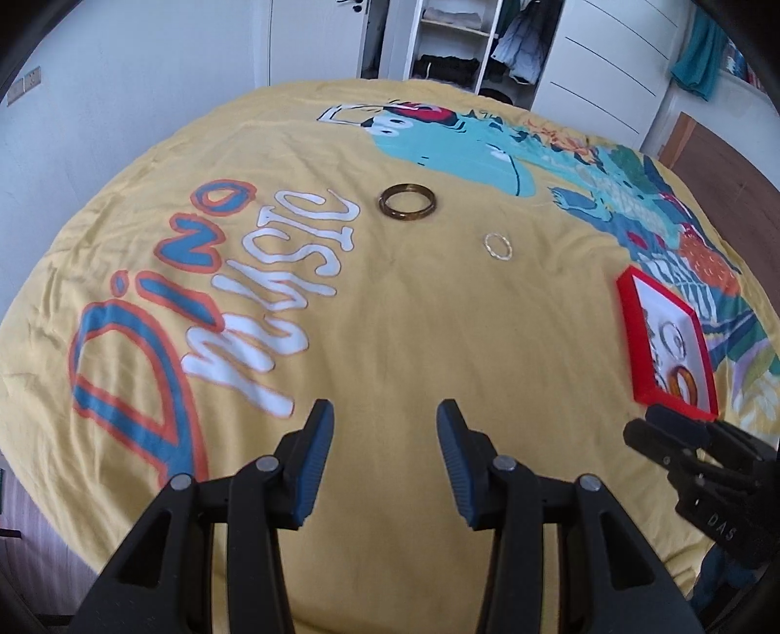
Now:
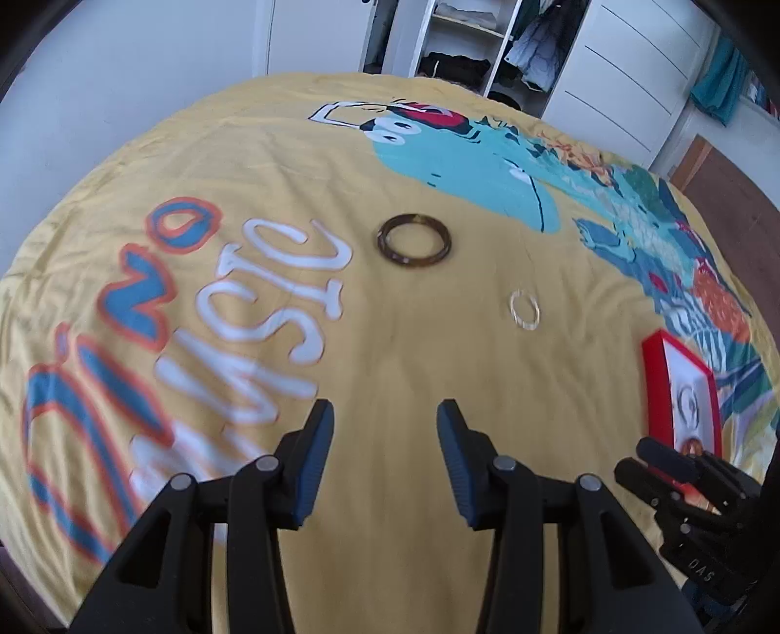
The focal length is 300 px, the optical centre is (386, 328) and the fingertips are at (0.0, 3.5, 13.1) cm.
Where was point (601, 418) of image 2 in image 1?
[575, 329]
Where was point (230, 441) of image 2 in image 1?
[270, 323]
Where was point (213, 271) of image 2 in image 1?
[255, 223]
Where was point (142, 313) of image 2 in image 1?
[198, 252]
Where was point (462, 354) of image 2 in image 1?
[446, 273]
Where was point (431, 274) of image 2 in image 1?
[420, 223]
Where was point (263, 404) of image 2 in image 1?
[296, 298]
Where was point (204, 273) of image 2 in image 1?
[247, 225]
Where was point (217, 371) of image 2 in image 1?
[261, 281]
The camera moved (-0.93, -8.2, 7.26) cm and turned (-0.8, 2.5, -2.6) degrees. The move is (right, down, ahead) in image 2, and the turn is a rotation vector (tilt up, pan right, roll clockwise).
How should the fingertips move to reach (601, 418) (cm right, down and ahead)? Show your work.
In image 1: (575, 329)
Lens distortion: too large to triangulate
Estimated depth: about 22.9 cm
Right of the camera: about 21.1 cm
Down from the camera: about 8.7 cm
Offset = (right, down, depth) - fingertips = (21.1, 8.7, 22.9) - (0.0, 3.5, 13.1) = (21.1, 5.2, 9.8) cm
Between the fingers? no
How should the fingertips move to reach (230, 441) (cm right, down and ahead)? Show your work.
In image 1: (270, 323)
Lens distortion: too large to triangulate
Estimated depth: about 15.7 cm
Right of the camera: about -9.6 cm
Down from the camera: about 6.9 cm
Offset = (right, down, depth) - fingertips = (-9.6, 6.9, 15.7) - (0.0, 3.5, 13.1) = (-9.6, 3.4, 2.6) cm
Between the fingers? no
